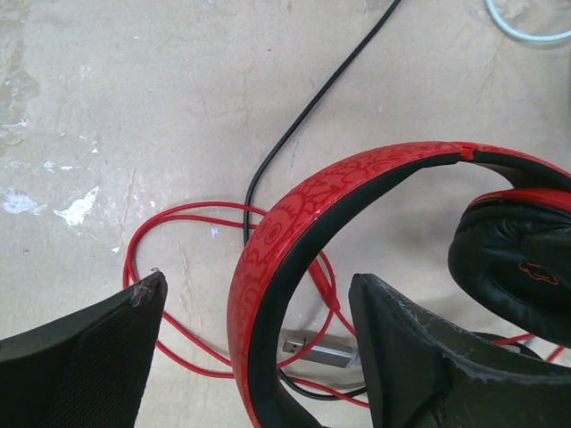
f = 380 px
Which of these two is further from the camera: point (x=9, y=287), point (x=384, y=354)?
point (x=9, y=287)
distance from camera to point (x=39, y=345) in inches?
3.0
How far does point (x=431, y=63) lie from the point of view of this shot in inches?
10.5
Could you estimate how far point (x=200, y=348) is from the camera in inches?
10.0
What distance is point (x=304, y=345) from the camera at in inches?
10.1
